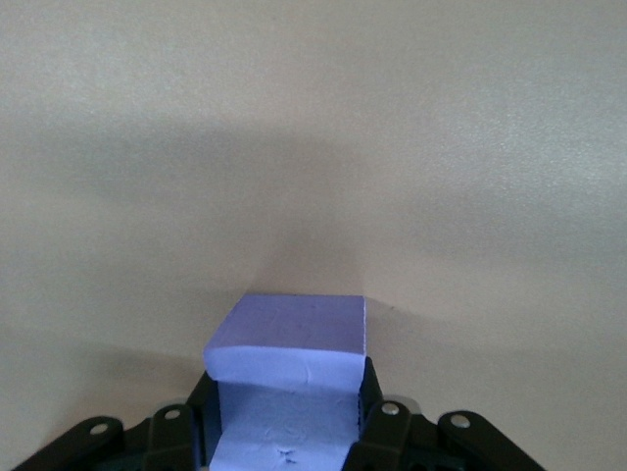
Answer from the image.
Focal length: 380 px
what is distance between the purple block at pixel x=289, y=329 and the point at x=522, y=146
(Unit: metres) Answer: approximately 0.124 m
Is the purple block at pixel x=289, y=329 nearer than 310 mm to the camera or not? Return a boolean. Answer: true
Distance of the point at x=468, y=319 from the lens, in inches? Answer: approximately 7.1 in
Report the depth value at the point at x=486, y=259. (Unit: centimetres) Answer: approximately 17.2 cm
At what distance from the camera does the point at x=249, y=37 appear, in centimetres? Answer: approximately 16.2 cm
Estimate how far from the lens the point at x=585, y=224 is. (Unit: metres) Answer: approximately 0.165 m
